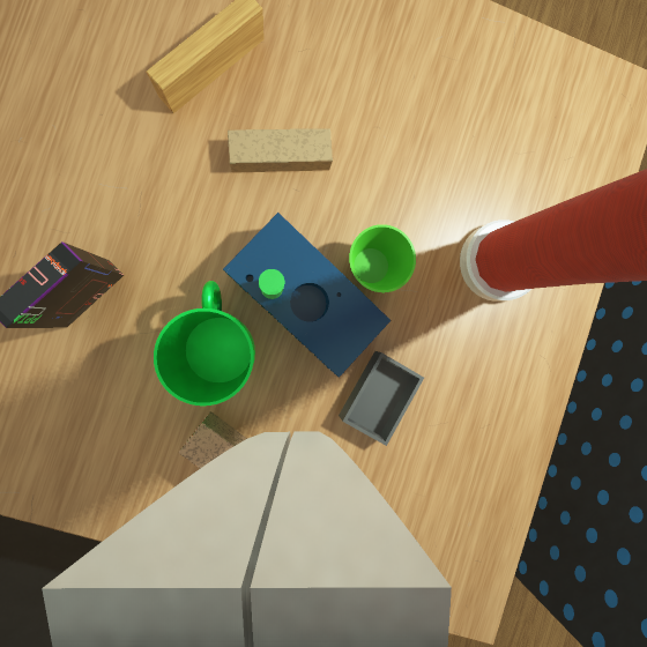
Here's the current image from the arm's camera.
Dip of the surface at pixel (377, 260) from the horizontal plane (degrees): 0
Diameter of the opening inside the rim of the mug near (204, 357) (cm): 7.6
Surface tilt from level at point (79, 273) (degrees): 90
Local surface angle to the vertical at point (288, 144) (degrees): 90
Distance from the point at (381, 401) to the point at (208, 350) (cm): 19.6
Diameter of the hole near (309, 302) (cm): 3.7
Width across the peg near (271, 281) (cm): 2.1
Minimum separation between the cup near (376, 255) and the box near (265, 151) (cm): 8.6
